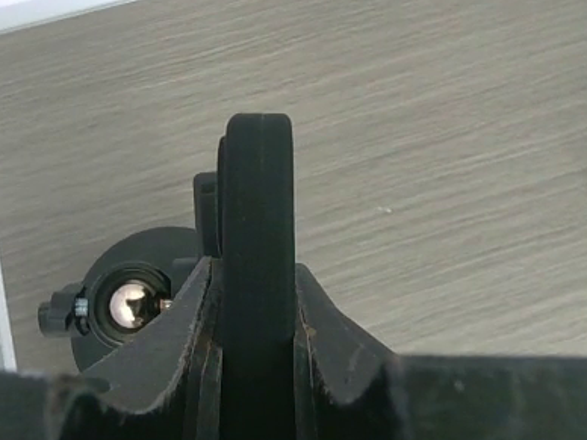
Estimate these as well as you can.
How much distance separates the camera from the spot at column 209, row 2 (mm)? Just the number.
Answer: 482
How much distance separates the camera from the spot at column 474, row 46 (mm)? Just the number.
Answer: 479
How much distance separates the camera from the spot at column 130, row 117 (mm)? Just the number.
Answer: 454
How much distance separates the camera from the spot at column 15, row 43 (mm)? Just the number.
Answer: 467
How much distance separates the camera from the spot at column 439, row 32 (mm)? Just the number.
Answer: 482
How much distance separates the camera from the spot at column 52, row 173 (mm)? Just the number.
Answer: 440
